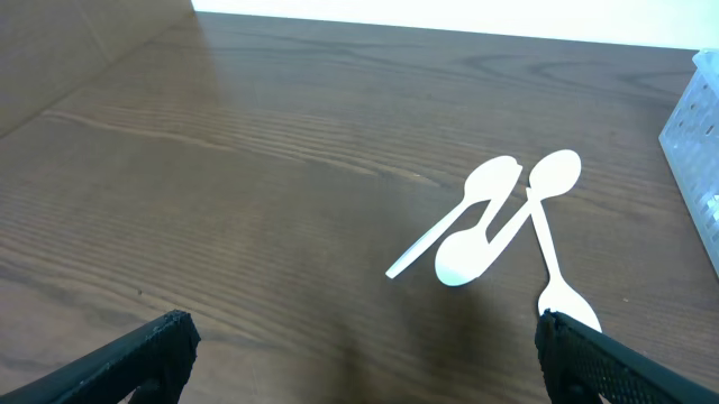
[request] The white spoon seen at x=480, y=191 sits on which side of the fingers, left or right? Use a full sentence.
[reply] Relative to my fingers, the white spoon seen at x=480, y=191 is on my right.
